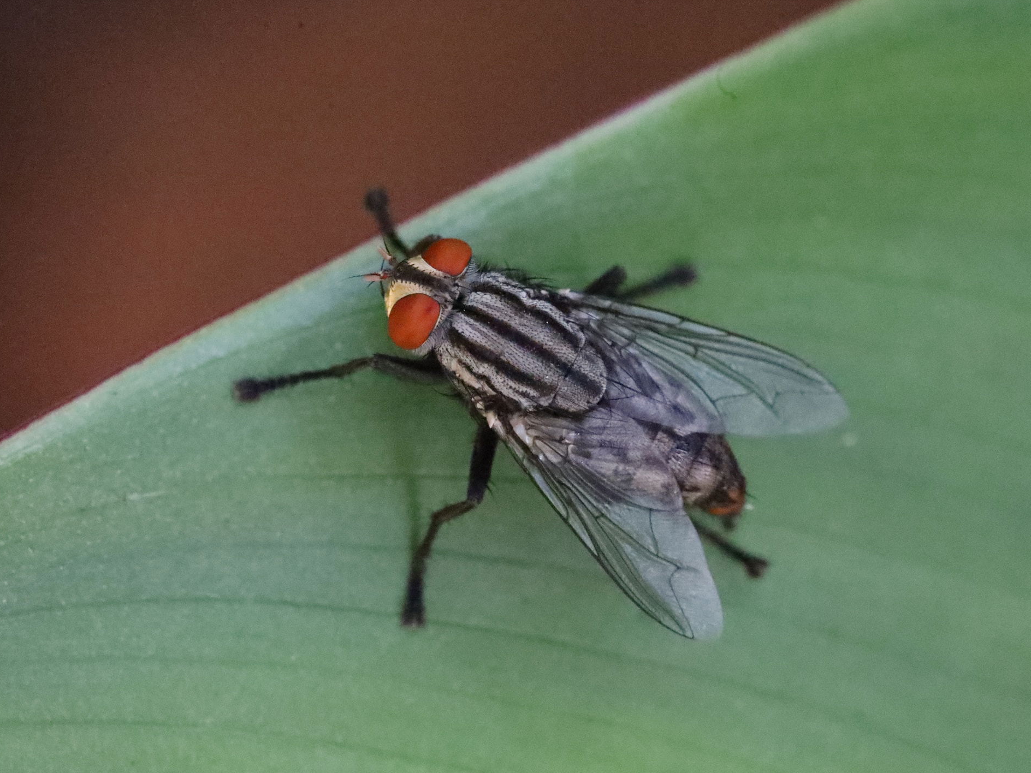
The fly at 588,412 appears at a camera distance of 37 mm.
